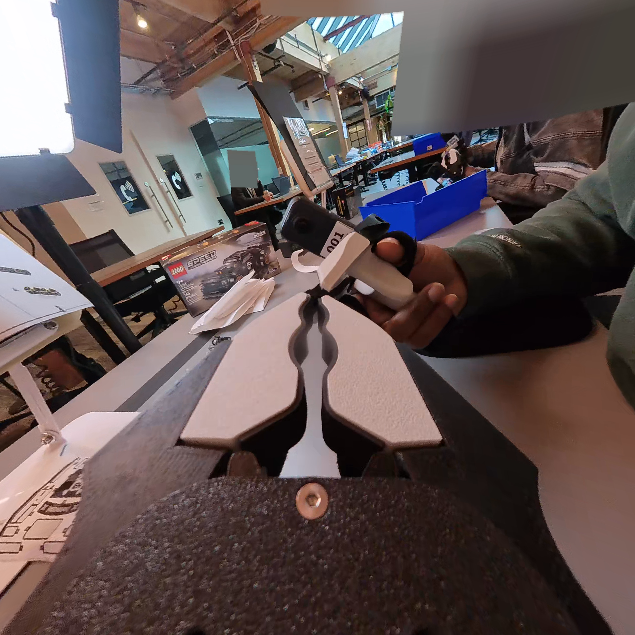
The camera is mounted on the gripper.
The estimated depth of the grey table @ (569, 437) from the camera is 7.7 in.
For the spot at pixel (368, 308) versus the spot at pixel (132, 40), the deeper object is the spot at pixel (132, 40).
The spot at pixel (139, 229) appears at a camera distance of 182.8 in.
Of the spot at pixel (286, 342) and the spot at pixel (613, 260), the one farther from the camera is the spot at pixel (613, 260).
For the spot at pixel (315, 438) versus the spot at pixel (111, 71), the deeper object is the spot at pixel (111, 71).
